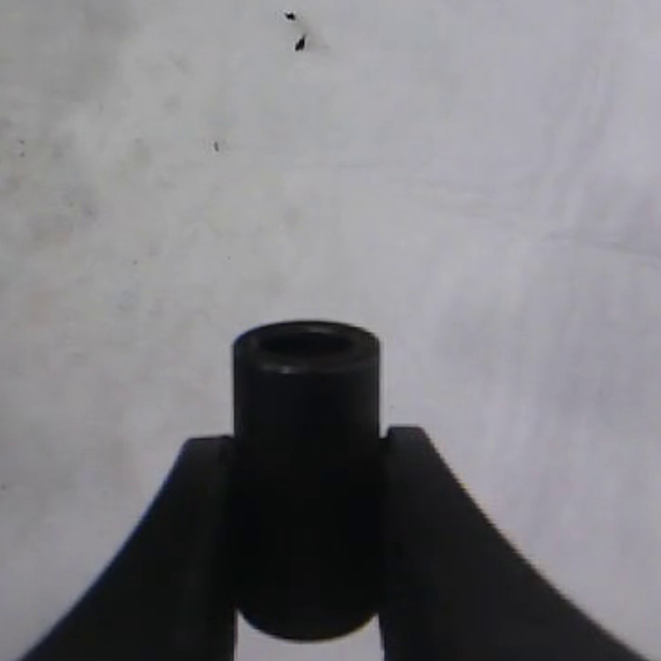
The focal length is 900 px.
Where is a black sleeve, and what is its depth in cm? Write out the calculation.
Pixel: (307, 392)
Edge pixels: (307, 322), (307, 637)
Size in pixels = 637 - 322 = 315 px
Physical size ~ 3.6 cm
Depth = focal length * physical size / size in pixels = 900 * 3.6 / 315 = 10.3 cm
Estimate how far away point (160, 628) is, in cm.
7.6
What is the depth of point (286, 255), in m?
0.28
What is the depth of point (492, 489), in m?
0.27
